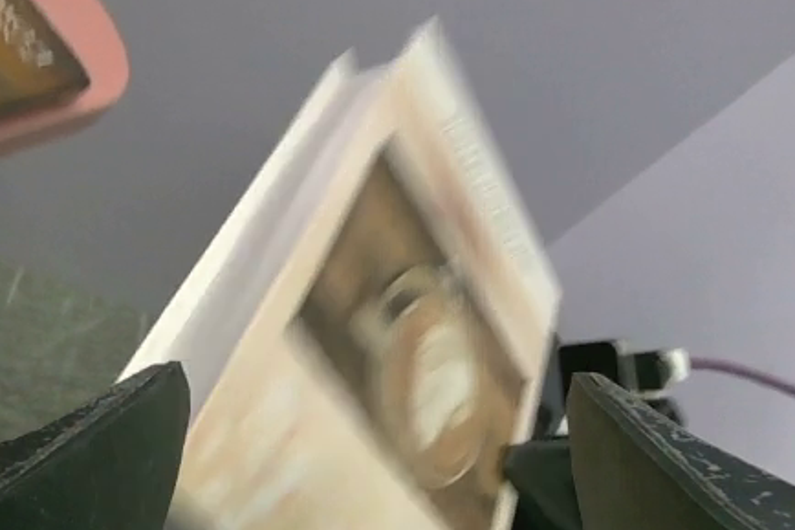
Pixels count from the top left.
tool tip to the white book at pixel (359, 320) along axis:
7.0 centimeters
